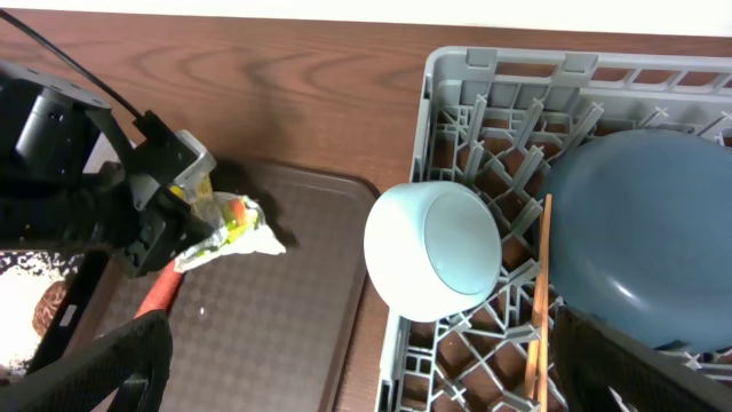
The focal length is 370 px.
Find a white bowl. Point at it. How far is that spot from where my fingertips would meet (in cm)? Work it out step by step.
Where the fingertips would meet: pixel (361, 340), depth ≈ 9.5 cm
White bowl: pixel (430, 238), depth ≈ 26.6 cm
Forward = object depth - fingertip depth = 26.6 - 9.5 = 17.1 cm
Right of the fingertips ≈ 4.9 cm
Down from the fingertips ≈ -1.0 cm
Distance = √(forward² + right² + down²) = √(17.1² + 4.9² + (-1.0)²) = 17.8 cm
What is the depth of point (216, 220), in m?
0.411
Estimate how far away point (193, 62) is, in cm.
56.2
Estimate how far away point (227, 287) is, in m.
0.419
